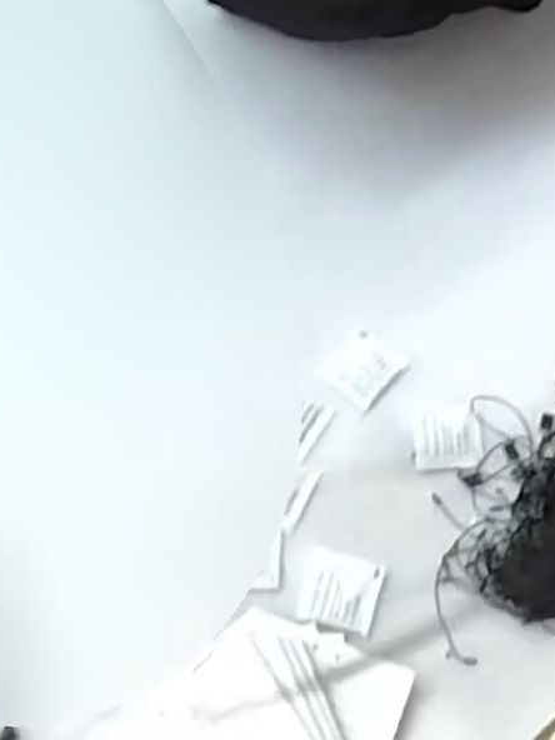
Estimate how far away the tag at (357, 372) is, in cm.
55.5
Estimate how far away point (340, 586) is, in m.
0.504
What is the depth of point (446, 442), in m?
0.532
